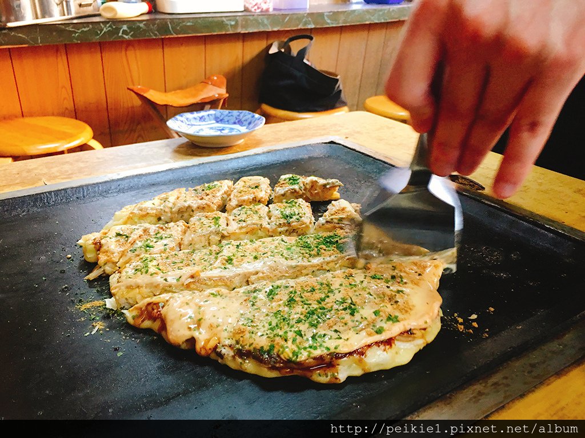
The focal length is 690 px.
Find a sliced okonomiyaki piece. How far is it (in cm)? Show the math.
Location: (307, 321)
Endpoints: (131, 323), (440, 314)
Span in the image = sqrt((440 - 131)**2 + (323 - 314)**2) = 309 px
True span ~ 23.2 cm
Depth = focal length * true span / span in the image = 690 * 23.2 / 309 = 51.8 cm
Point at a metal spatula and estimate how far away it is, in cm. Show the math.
Location: (411, 212)
Endpoints: (371, 258), (442, 178)
Span in the image = sqrt((442 - 371)**2 + (258 - 178)**2) = 107 px
True span ~ 8.6 cm
Depth = focal length * true span / span in the image = 690 * 8.6 / 107 = 55.5 cm
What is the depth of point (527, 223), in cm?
62.8
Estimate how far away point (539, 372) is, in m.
0.481
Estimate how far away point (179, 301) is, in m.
0.530
